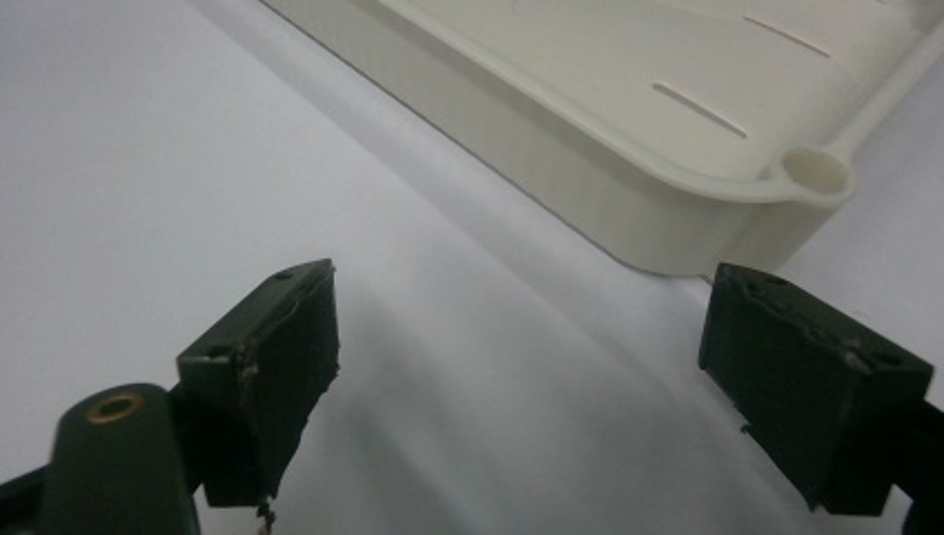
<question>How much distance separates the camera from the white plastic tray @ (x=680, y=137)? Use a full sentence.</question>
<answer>Seen from the camera, the white plastic tray @ (x=680, y=137) lies at a depth of 15.8 cm.</answer>
